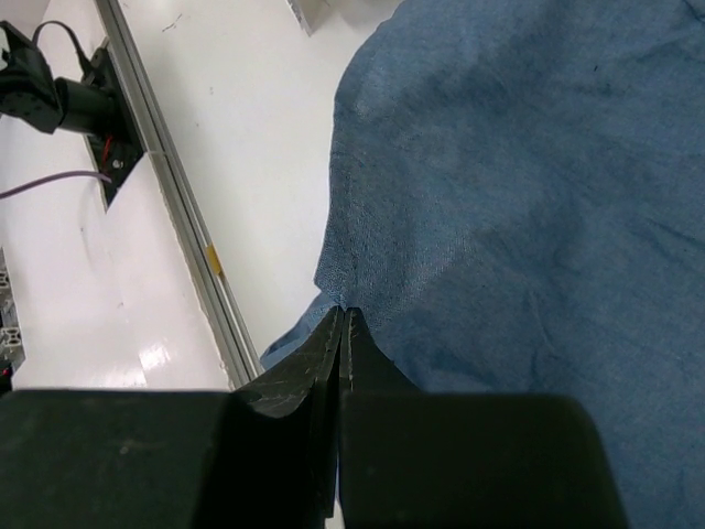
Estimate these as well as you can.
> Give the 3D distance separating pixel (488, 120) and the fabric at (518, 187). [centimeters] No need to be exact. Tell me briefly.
Straight-line distance, pixel (488, 120) to the fabric at (518, 187): 4 centimeters.
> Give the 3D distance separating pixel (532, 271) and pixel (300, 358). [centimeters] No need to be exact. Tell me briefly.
Straight-line distance, pixel (532, 271) to pixel (300, 358): 19 centimeters.
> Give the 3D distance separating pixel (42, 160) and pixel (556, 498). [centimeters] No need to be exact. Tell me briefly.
Straight-line distance, pixel (42, 160) to pixel (556, 498): 91 centimeters.
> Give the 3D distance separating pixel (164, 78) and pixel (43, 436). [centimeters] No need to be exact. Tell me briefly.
Straight-line distance, pixel (164, 78) to pixel (43, 436): 58 centimeters.
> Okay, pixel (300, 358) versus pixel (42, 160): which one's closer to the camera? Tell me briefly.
Of pixel (42, 160) and pixel (300, 358), the one nearer the lens is pixel (300, 358).
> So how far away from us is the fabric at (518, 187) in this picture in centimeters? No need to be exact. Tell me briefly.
The distance from the camera to the fabric at (518, 187) is 25 centimeters.
